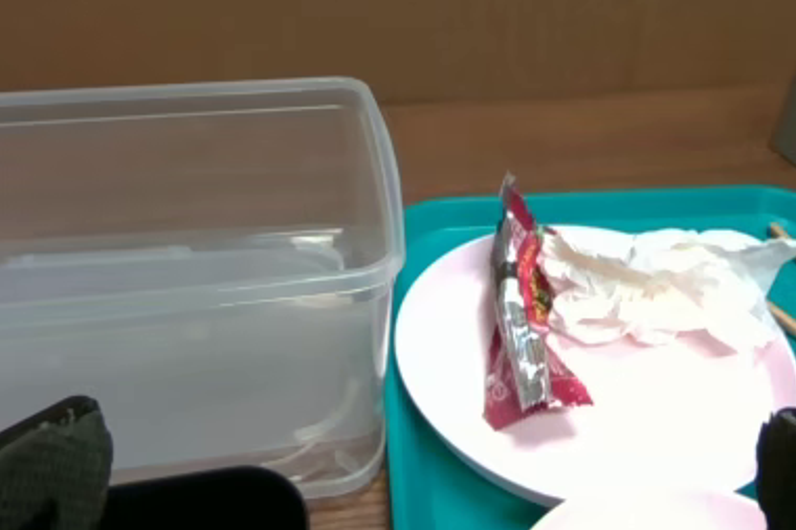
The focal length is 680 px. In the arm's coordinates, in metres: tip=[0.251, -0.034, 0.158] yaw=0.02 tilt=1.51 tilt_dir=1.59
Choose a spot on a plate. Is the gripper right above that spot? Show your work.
Plate: pixel (711, 424)
Spot straight below the gripper: below the picture
Gap right in the picture ≈ 0.127 m
Gap up in the picture ≈ 0.147 m
Picture right, in the arm's axes = (cos(yaw), sin(yaw)) = (cos(0.02), sin(0.02)) = (1.000, 0.020)
Picture up, in the arm's axes = (-sin(yaw), cos(yaw)) = (-0.020, 1.000)
Move = gap right · picture right + gap up · picture up = 0.127 · (1.000, 0.020) + 0.147 · (-0.020, 1.000) = (0.124, 0.150) m
Target = tip + move = (0.251, -0.034) + (0.124, 0.150) = (0.375, 0.116) m
Length of the move = √(0.124² + 0.150²) = 0.195 m
Lined up (within 0.02 m)? 0.195 ≥ 0.02, so no
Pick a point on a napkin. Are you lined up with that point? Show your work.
Napkin: pixel (656, 281)
Spot straight below the gripper: below the picture
Gap right in the picture ≈ 0.114 m
Gap up in the picture ≈ 0.212 m
Picture right, in the arm's axes = (cos(yaw), sin(yaw)) = (cos(0.02), sin(0.02)) = (1.000, 0.020)
Picture up, in the arm's axes = (-sin(yaw), cos(yaw)) = (-0.020, 1.000)
Move = gap right · picture right + gap up · picture up = 0.114 · (1.000, 0.020) + 0.212 · (-0.020, 1.000) = (0.110, 0.214) m
Target = tip + move = (0.251, -0.034) + (0.110, 0.214) = (0.361, 0.180) m
Length of the move = √(0.110² + 0.214²) = 0.241 m
Lined up (within 0.02 m)? 0.241 ≥ 0.02, so no
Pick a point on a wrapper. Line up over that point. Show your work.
Wrapper: pixel (522, 329)
Spot straight below the gripper: below the picture
Gap right in the picture ≈ 0.041 m
Gap up in the picture ≈ 0.169 m
Picture right, in the arm's axes = (cos(yaw), sin(yaw)) = (cos(0.02), sin(0.02)) = (1.000, 0.020)
Picture up, in the arm's axes = (-sin(yaw), cos(yaw)) = (-0.020, 1.000)
Move = gap right · picture right + gap up · picture up = 0.041 · (1.000, 0.020) + 0.169 · (-0.020, 1.000) = (0.038, 0.170) m
Target = tip + move = (0.251, -0.034) + (0.038, 0.170) = (0.289, 0.136) m
Length of the move = √(0.038² + 0.170²) = 0.174 m
Already lined up (within 0.02 m)? 0.174 ≥ 0.02, so no
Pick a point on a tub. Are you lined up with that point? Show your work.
Tub: pixel (80, 277)
Spot straight below the gripper: below the picture
Gap right in the picture ≈ -0.199 m
Gap up in the picture ≈ 0.245 m
Picture right, in the arm's axes = (cos(yaw), sin(yaw)) = (cos(0.02), sin(0.02)) = (1.000, 0.020)
Picture up, in the arm's axes = (-sin(yaw), cos(yaw)) = (-0.020, 1.000)
Move = gap right · picture right + gap up · picture up = -0.199 · (1.000, 0.020) + 0.245 · (-0.020, 1.000) = (-0.204, 0.241) m
Target = tip + move = (0.251, -0.034) + (-0.204, 0.241) = (0.047, 0.207) m
Length of the move = √((-0.204)² + 0.241²) = 0.316 m
Lined up (within 0.02 m)? 0.316 ≥ 0.02, so no
